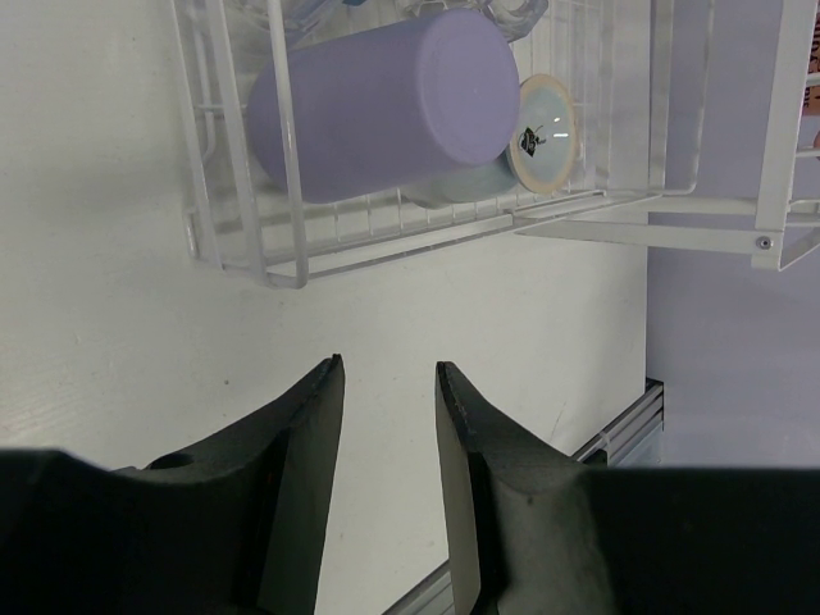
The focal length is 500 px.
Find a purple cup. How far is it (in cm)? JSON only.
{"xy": [408, 101], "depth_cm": 19.0}
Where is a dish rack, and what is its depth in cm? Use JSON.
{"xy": [605, 48], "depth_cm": 54.3}
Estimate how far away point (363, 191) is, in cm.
25.8
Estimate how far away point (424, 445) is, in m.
0.47
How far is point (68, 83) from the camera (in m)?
0.26
